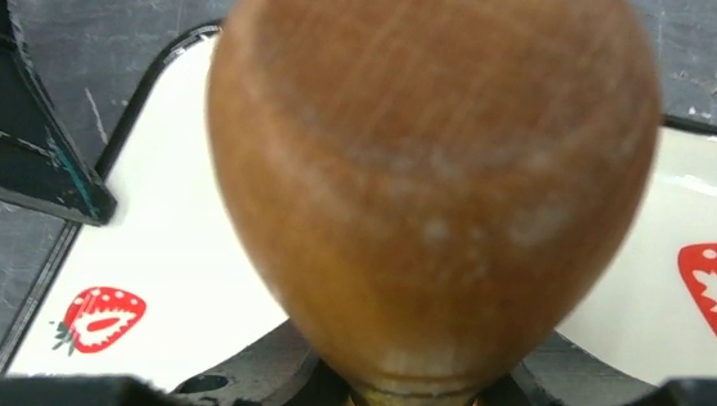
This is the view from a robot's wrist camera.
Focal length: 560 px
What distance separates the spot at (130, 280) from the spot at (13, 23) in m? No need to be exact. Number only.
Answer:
0.12
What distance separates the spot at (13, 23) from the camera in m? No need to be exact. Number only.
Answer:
0.25
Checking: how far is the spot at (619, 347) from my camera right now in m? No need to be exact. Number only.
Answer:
0.20
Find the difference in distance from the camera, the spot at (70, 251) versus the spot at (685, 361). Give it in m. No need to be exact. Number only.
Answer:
0.09
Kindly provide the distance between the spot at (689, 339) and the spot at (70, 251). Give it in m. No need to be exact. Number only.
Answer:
0.28
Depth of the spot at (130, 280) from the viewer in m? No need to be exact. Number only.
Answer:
0.27
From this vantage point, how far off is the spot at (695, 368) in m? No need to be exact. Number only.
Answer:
0.19
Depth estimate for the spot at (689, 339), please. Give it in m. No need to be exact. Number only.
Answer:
0.19
